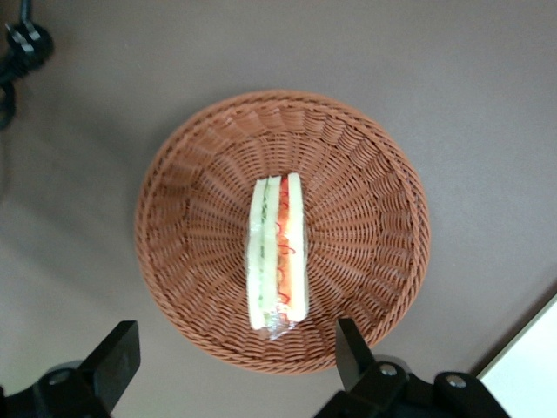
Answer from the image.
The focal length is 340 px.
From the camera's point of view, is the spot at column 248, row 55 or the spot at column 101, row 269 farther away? the spot at column 101, row 269
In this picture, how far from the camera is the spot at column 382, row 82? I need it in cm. around 34.8 centimetres
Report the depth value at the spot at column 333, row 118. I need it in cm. around 31.2 centimetres
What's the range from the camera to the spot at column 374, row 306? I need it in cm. around 35.8 centimetres
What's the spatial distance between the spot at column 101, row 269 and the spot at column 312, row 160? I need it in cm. around 29.0 centimetres
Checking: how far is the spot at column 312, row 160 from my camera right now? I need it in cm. around 35.6 centimetres
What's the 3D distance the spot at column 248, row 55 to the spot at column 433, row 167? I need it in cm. around 23.0 centimetres
